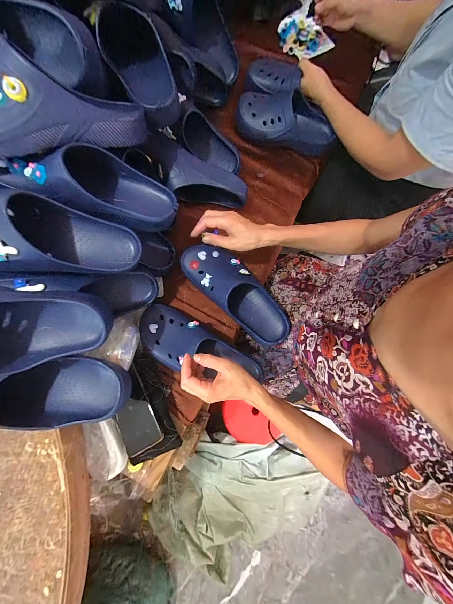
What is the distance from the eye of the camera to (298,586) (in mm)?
1027

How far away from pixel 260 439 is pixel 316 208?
0.858 metres

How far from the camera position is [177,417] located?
495 mm

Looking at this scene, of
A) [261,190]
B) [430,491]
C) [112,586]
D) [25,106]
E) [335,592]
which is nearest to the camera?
[430,491]

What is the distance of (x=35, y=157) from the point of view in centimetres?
34.1

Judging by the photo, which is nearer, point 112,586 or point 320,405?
point 320,405

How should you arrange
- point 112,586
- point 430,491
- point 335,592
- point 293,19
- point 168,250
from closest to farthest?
point 430,491
point 168,250
point 293,19
point 112,586
point 335,592

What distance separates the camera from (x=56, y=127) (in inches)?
12.92

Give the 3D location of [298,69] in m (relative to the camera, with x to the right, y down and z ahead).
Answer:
(0.181, -0.586, 0.569)

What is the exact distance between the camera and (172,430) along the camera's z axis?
0.460m

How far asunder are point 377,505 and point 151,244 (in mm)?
544

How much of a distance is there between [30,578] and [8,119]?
0.765 m

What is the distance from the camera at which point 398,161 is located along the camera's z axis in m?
0.497

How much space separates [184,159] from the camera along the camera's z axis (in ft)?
1.637

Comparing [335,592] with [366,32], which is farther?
[335,592]

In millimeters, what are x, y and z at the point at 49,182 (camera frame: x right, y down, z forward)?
(-263, -178, 336)

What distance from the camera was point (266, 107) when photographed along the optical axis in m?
0.581

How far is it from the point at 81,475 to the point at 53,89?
0.595 metres

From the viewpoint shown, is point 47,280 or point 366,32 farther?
point 366,32

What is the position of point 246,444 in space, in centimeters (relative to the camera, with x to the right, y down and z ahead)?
(7.6, 54.1, 85.7)

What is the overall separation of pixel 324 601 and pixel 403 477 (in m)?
1.652

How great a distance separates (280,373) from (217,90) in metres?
0.769

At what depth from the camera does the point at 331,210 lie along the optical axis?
2.274 ft
